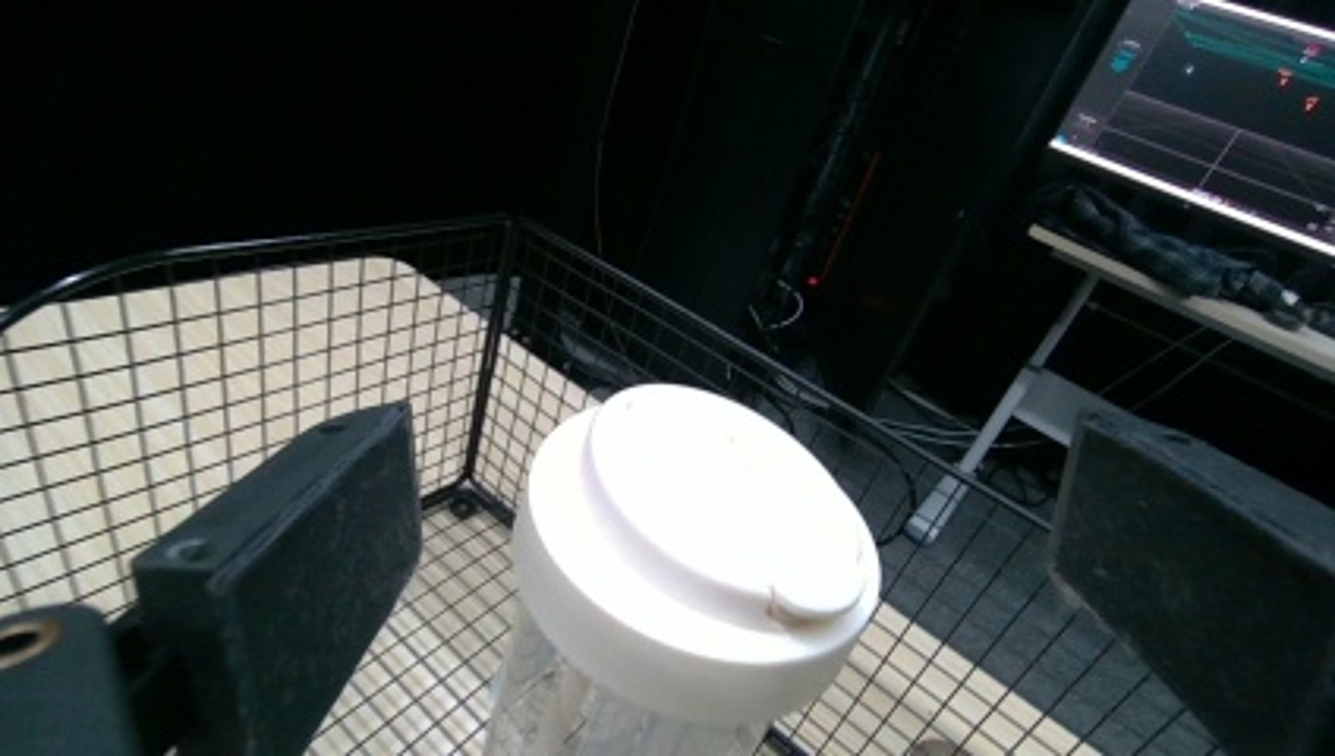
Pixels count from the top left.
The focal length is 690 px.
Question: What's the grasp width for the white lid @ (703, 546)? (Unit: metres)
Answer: 0.079 metres or so.

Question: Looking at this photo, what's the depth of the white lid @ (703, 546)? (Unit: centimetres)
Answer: I'd say 13.7 centimetres.

